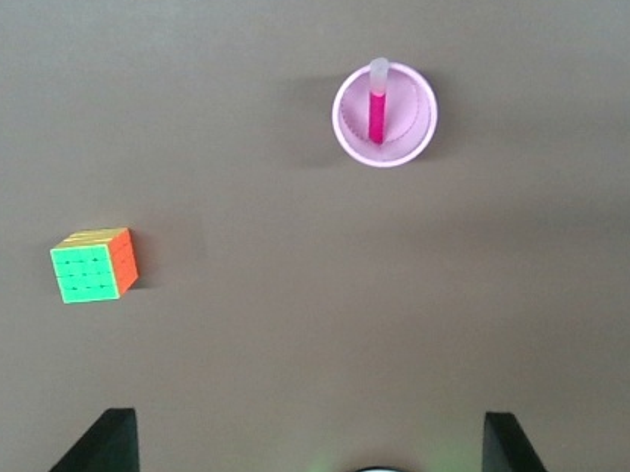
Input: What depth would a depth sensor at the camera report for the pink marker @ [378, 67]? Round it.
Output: 48 cm
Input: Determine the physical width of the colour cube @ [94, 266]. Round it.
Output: 8 cm
